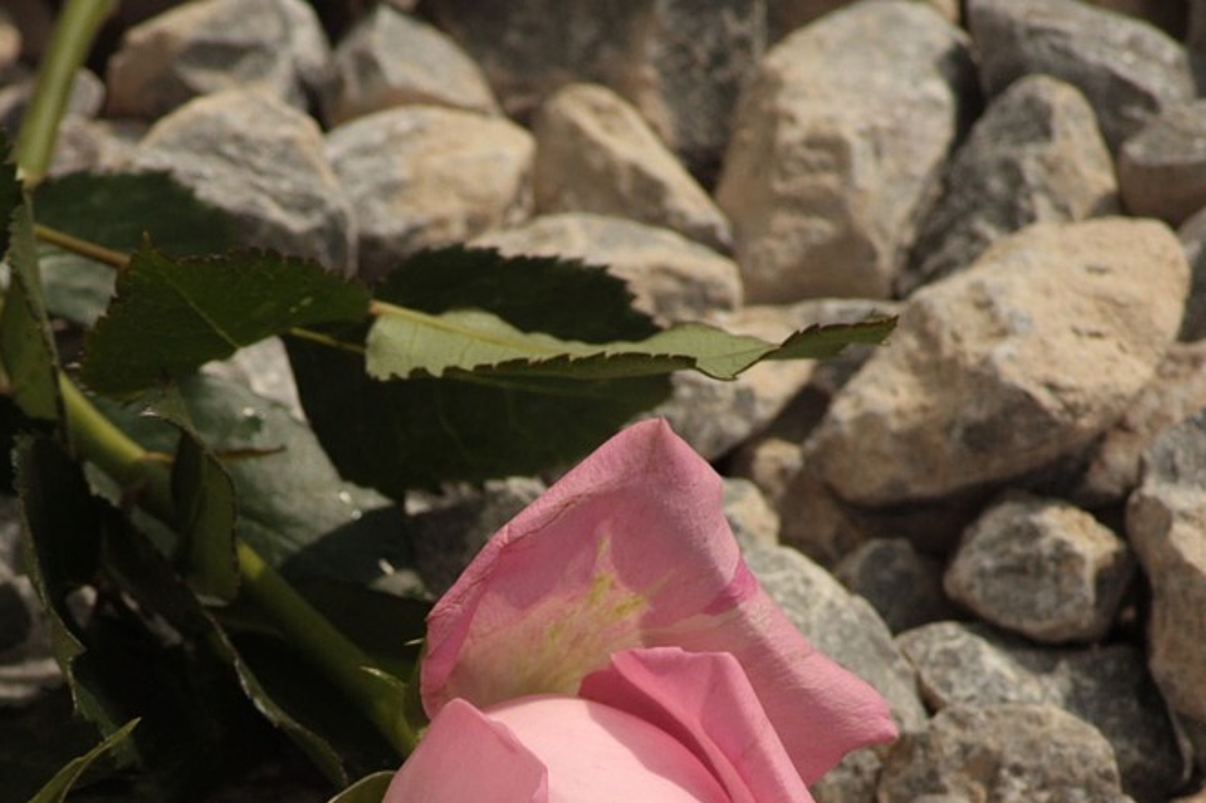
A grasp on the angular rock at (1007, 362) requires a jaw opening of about 23 mm.
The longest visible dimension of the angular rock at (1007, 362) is 44 mm.
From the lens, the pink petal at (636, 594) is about 302 mm away.
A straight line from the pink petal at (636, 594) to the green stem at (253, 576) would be 48 mm long.
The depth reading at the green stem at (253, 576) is 336 mm.
